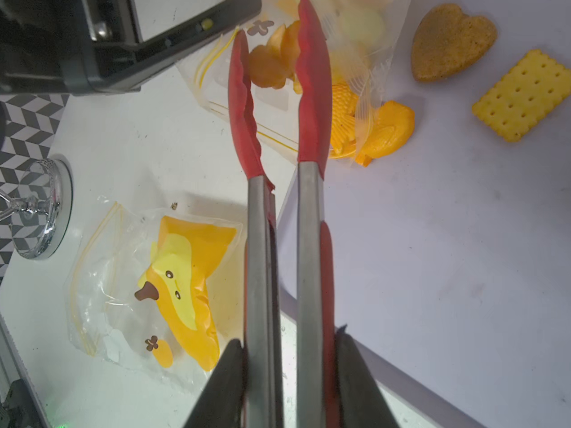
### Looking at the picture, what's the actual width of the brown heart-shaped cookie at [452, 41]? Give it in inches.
Around 1.7 in.

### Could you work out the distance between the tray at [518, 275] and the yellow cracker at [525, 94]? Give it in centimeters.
Around 10.1 cm.

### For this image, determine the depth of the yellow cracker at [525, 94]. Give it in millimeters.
Around 182 mm.

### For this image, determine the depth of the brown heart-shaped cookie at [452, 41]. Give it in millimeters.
Around 201 mm.

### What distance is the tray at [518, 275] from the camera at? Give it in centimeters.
Around 17.5 cm.

